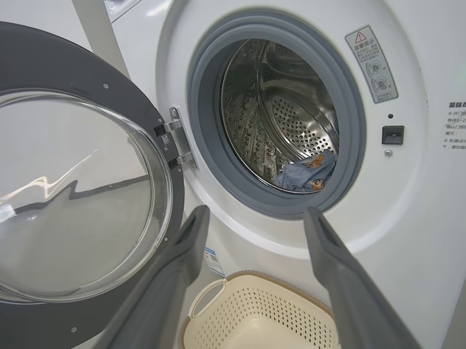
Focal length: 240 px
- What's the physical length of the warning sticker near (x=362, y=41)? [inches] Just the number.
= 3.2
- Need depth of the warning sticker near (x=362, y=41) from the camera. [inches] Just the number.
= 9.7
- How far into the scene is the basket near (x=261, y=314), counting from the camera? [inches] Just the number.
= 21.7
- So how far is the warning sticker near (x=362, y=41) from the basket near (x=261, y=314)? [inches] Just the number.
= 22.3
